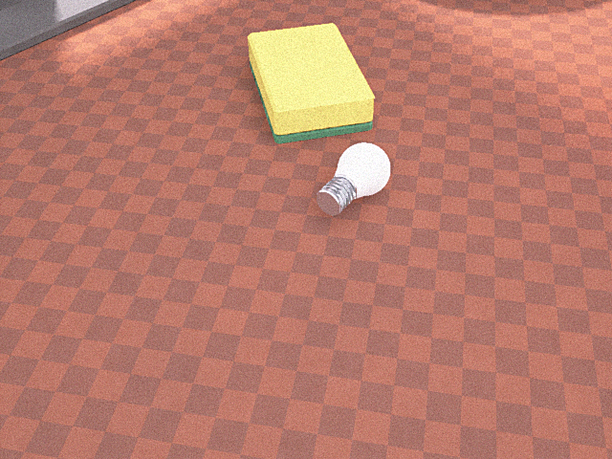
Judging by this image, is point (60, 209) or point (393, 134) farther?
point (393, 134)

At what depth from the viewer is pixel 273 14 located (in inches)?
22.30

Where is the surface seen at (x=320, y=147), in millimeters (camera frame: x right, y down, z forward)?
(9, -51, 438)

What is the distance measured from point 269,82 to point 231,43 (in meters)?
0.108

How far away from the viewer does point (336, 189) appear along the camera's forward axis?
375 millimetres

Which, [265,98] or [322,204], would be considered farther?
[265,98]

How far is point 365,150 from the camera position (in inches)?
15.21

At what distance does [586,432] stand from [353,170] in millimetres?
174

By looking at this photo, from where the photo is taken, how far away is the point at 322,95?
432mm

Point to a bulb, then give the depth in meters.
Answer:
[355,178], 0.381 meters

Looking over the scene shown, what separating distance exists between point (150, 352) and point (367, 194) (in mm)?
149

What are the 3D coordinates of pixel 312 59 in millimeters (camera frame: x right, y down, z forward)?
(4, -113, 463)

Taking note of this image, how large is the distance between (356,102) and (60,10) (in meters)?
0.275

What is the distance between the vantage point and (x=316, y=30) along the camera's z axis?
0.492 m

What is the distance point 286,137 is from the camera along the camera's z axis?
0.438 meters

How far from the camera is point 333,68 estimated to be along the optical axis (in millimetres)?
455

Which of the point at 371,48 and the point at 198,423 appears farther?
the point at 371,48

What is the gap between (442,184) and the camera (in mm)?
411
